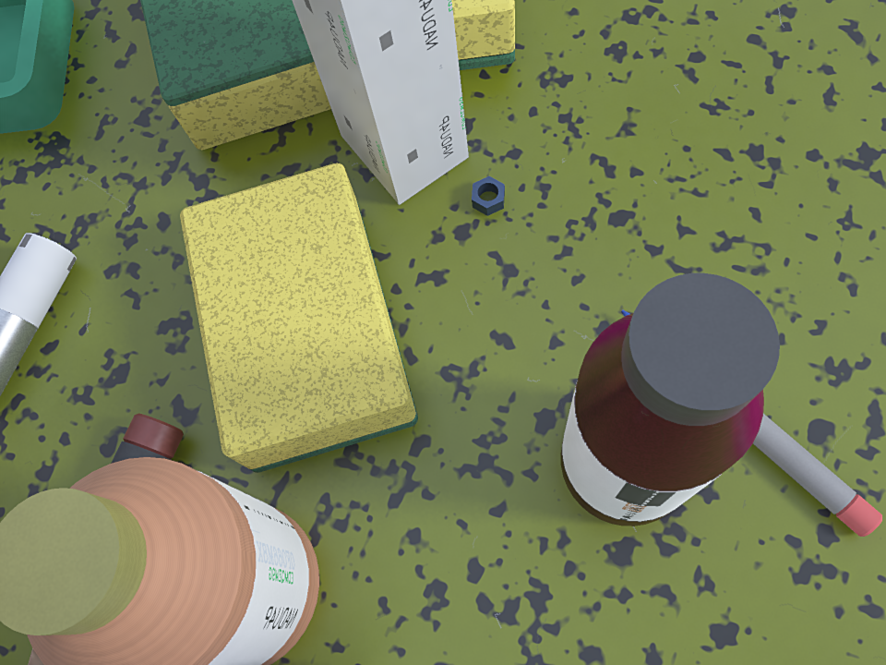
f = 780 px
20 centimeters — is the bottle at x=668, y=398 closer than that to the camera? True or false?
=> true
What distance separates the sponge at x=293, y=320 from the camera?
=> About 27.3 centimeters.
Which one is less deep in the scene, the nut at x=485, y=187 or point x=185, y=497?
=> The nearer one is point x=185, y=497.
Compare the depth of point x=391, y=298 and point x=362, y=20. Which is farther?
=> Point x=391, y=298 is more distant.
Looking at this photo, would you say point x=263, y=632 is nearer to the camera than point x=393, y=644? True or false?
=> true
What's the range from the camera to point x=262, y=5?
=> I'd say 31.8 centimeters.
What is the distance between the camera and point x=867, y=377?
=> I'd say 28.0 centimeters.
